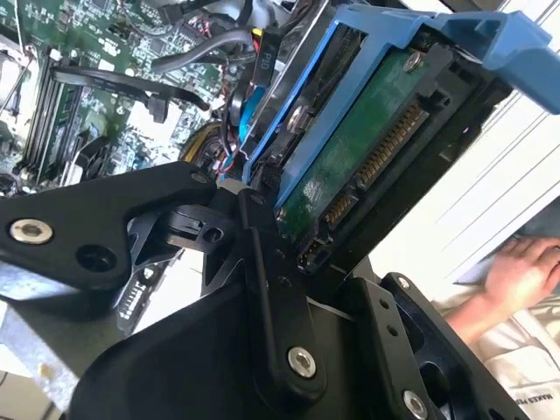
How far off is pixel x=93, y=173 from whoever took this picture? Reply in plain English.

The depth is 0.354 m.

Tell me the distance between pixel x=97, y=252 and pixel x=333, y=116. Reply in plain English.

They're about 0.083 m apart.

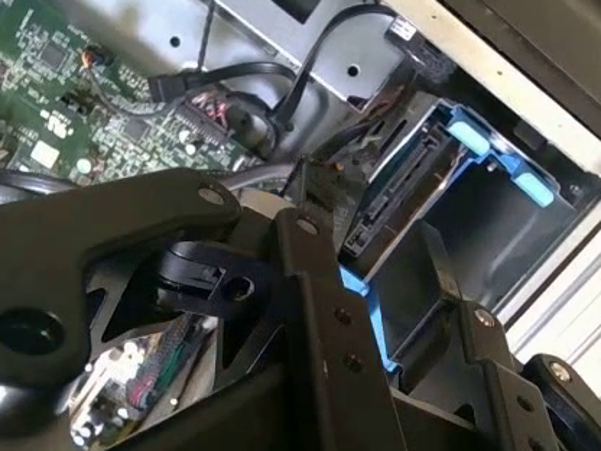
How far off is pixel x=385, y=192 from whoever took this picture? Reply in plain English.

The depth is 0.219 m.

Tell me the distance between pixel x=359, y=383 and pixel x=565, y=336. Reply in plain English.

They're about 0.366 m apart.

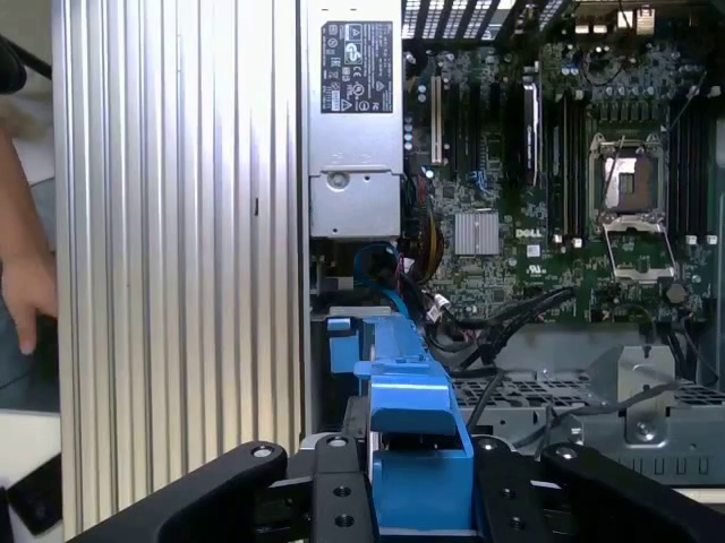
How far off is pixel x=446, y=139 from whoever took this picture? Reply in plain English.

The depth is 0.449 m.

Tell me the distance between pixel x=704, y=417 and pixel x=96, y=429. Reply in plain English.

They're about 0.597 m apart.

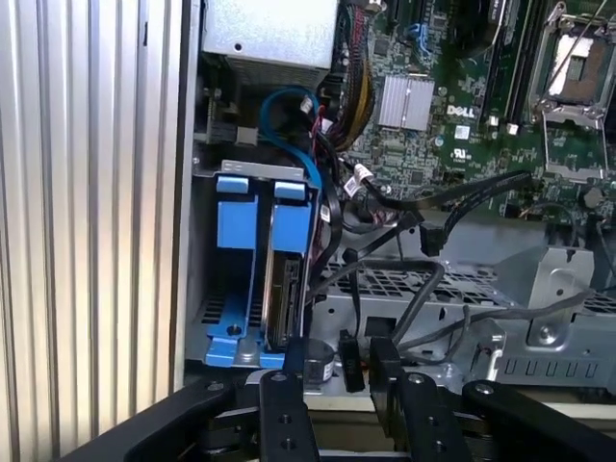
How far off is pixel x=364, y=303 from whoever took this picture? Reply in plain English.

The depth is 0.291 m.

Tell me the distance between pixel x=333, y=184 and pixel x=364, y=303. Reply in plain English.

They're about 0.097 m apart.

